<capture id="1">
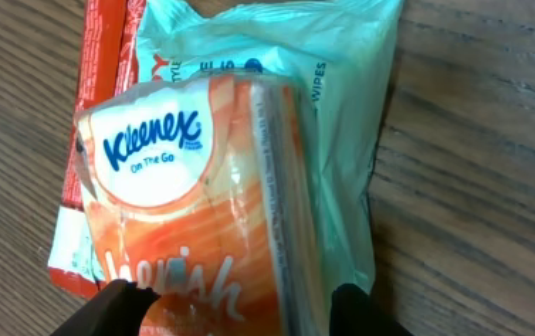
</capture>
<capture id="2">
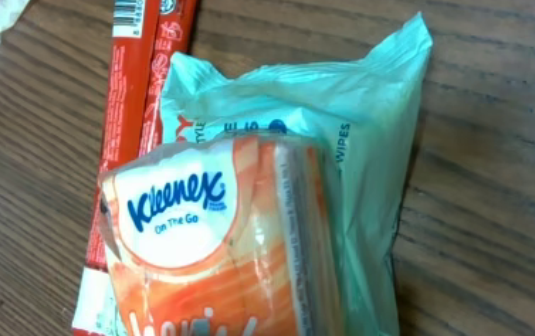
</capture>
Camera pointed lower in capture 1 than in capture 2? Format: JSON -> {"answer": "yes"}
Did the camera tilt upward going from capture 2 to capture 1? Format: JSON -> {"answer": "no"}
